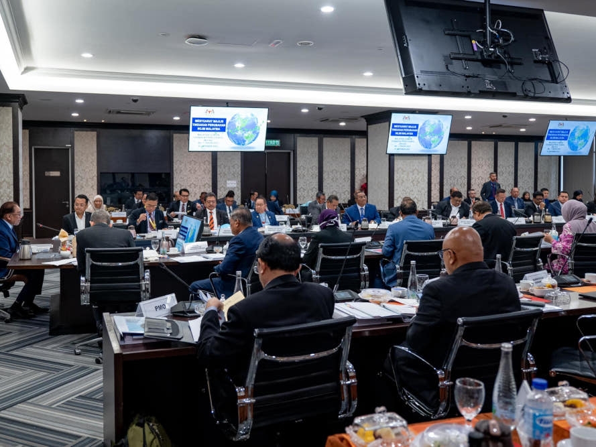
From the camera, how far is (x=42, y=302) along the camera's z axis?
22.3 feet

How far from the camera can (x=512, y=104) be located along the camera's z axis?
38.4 feet

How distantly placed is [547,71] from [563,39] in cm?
323

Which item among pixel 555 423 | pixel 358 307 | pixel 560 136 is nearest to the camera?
pixel 555 423

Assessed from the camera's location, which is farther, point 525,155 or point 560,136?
point 525,155

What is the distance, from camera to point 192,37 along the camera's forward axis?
6.75 metres

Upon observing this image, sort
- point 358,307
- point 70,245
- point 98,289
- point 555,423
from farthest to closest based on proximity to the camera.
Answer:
point 70,245 > point 98,289 > point 358,307 > point 555,423

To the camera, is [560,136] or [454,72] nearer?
[454,72]

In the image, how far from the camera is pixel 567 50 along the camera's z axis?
7.58 m

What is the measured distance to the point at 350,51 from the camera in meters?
7.46

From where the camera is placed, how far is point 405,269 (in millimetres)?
5342

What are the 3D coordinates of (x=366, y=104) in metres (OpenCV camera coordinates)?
(1.24, -2.16, 10.52)

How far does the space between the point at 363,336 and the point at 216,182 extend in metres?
12.4

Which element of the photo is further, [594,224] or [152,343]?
[594,224]

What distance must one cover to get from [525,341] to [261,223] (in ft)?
21.1

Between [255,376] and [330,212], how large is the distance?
3.60 meters

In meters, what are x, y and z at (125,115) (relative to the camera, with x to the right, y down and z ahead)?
(-3.55, -2.22, 11.93)

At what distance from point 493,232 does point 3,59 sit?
6.02 meters

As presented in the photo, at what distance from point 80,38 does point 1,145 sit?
126 inches

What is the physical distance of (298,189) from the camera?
50.7 ft

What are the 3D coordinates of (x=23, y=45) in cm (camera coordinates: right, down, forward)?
(-338, -218, 712)

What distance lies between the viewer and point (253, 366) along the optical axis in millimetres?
2088

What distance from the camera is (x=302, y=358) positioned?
2.15 meters
